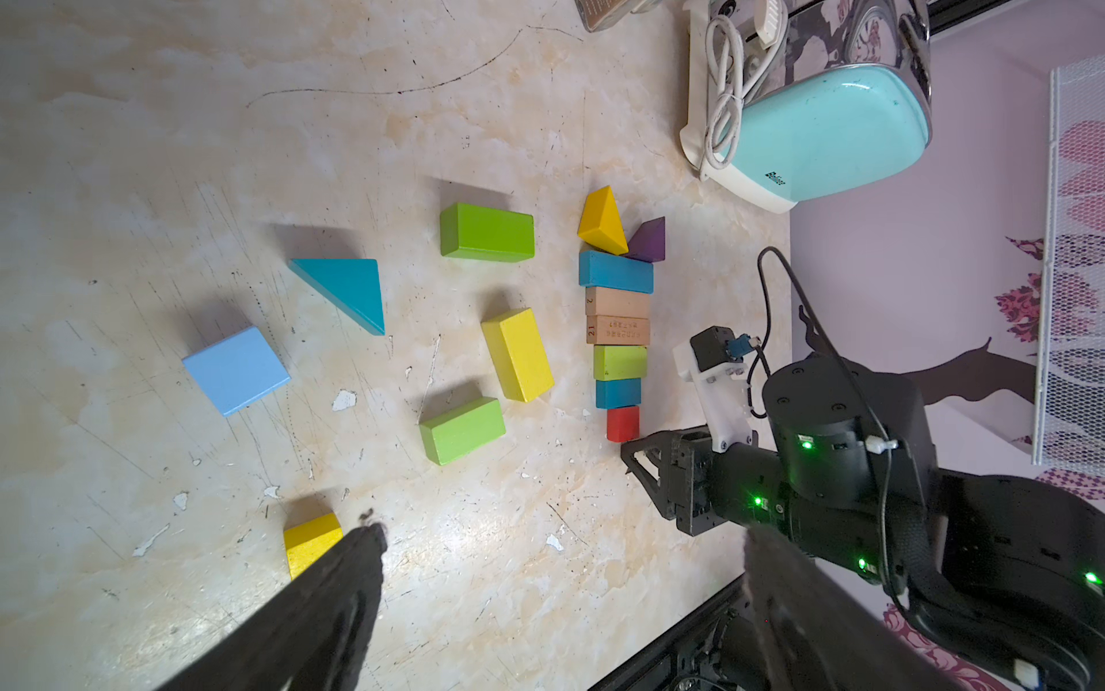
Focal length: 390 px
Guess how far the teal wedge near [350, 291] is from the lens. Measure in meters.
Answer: 0.209
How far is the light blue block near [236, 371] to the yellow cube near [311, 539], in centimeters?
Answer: 9.0
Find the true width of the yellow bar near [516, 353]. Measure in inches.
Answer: 1.5
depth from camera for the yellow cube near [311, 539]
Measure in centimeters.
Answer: 20.1
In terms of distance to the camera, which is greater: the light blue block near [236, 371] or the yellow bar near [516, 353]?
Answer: yellow bar
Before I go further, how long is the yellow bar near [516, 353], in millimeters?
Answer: 63
